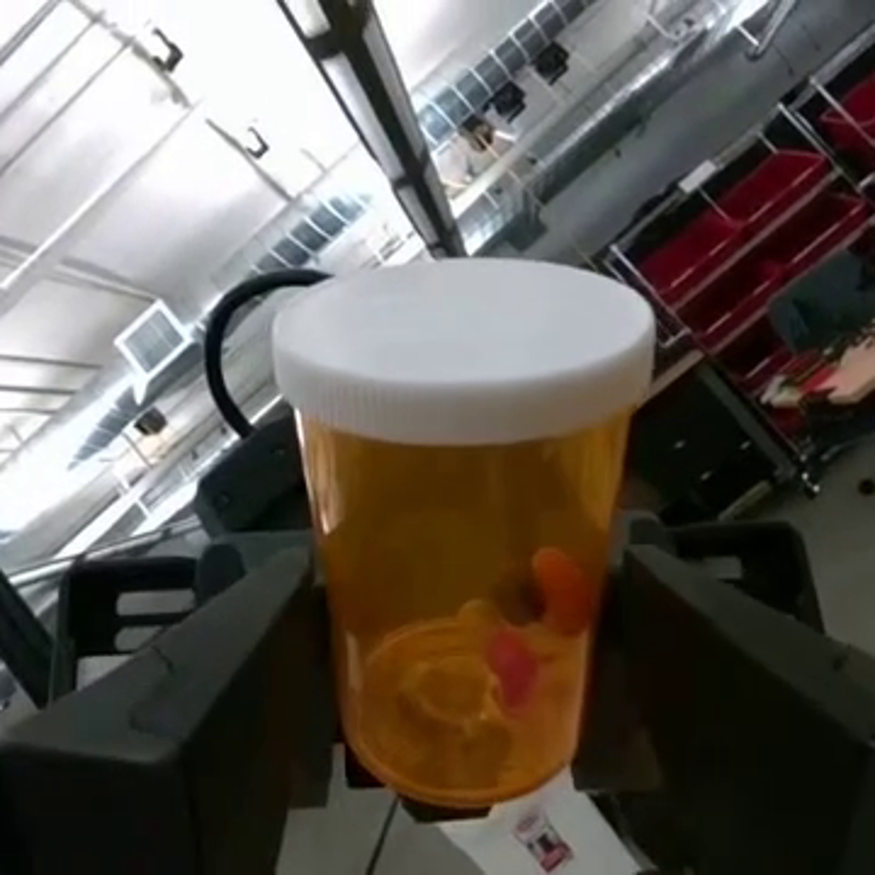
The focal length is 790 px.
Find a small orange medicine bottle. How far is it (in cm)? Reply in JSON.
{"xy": [467, 363], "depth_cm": 8.4}
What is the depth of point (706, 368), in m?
4.239
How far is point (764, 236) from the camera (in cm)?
425.4
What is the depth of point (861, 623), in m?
2.715
